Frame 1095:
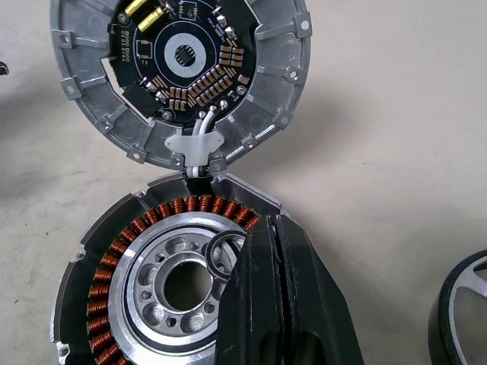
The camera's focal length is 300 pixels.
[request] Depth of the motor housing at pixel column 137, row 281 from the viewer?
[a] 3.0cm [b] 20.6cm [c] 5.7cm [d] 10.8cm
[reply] [d]
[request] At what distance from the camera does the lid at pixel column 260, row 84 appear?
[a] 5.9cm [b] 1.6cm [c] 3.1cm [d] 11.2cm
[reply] [d]
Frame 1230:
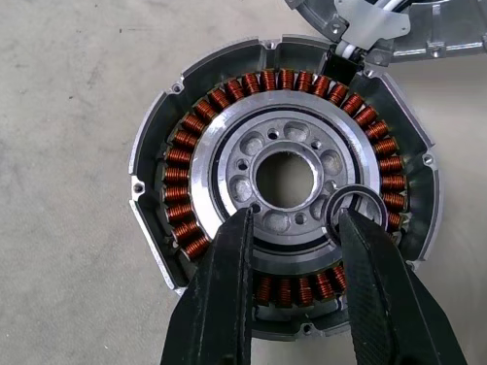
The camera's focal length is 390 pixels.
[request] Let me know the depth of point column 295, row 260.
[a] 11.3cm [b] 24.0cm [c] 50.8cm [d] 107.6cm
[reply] [a]
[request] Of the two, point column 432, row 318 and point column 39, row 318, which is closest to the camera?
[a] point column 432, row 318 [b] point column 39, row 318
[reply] [a]
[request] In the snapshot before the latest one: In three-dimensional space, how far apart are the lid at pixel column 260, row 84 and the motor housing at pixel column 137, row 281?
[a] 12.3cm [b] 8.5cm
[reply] [b]
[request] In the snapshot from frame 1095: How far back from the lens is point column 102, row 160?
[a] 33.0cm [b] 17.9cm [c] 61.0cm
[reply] [b]
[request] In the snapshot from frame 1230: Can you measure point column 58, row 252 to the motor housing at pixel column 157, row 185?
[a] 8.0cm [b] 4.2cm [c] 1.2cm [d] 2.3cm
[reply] [b]
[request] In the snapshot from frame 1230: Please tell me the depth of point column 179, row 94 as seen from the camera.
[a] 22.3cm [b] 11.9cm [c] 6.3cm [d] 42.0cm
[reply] [b]
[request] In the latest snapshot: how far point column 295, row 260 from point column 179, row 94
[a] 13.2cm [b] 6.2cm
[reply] [b]
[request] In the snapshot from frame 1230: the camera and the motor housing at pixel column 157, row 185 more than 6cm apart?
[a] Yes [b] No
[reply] [a]
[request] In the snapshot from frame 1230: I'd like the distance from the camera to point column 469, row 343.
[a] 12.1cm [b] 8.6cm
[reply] [a]
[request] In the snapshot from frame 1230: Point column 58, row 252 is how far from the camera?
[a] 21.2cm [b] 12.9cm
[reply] [b]
